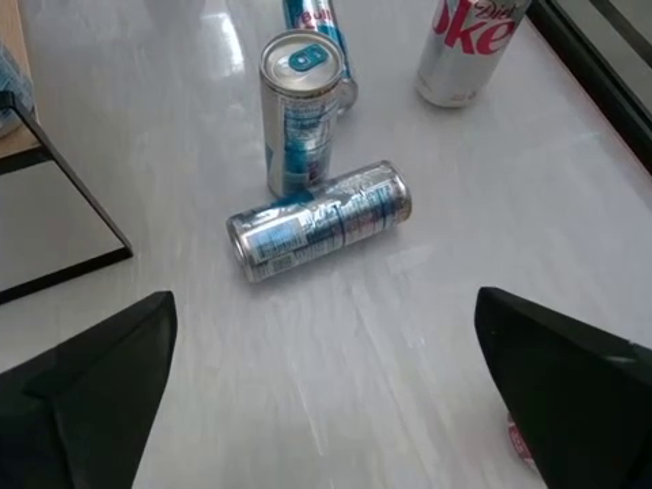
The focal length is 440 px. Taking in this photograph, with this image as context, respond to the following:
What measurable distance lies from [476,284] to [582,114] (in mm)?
216

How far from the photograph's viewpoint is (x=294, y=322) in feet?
1.098

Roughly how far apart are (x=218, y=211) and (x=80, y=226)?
0.112 m

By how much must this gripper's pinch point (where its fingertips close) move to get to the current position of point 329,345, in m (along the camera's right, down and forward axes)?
(0.002, 0.057, 0.220)

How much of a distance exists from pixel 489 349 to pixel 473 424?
24.1 cm

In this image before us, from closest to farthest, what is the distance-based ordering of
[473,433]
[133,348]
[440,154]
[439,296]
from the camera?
1. [133,348]
2. [473,433]
3. [439,296]
4. [440,154]

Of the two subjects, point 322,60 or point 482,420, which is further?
point 482,420

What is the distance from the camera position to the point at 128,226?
35.6 centimetres

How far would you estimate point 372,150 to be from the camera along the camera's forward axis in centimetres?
40.6

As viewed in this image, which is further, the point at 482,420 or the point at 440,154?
the point at 440,154

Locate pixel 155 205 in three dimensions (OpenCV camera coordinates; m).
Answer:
(-0.147, -0.033, 0.366)

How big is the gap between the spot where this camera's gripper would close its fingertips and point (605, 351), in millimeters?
56

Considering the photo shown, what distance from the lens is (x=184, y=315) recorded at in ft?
1.082

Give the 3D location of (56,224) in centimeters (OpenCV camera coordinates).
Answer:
(-18.0, -1.3, 27.6)

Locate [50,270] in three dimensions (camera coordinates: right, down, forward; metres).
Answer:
(-0.213, 0.021, 0.320)

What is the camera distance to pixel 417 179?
1.301 ft

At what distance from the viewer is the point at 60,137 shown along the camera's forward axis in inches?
15.22

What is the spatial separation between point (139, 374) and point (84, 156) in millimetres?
367

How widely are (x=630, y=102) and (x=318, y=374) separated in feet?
1.246

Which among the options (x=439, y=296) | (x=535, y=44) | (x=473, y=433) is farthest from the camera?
(x=535, y=44)

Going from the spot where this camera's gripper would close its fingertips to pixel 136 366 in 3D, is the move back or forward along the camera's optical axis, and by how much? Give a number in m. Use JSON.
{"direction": "back", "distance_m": 0.031}

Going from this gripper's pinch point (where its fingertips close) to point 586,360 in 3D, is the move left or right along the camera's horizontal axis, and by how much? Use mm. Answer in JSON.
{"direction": "right", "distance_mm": 45}

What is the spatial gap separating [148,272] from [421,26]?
378mm

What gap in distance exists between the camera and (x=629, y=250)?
0.383 metres

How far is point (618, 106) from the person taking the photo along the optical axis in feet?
1.405

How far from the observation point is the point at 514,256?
0.373 m

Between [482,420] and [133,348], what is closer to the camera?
[133,348]
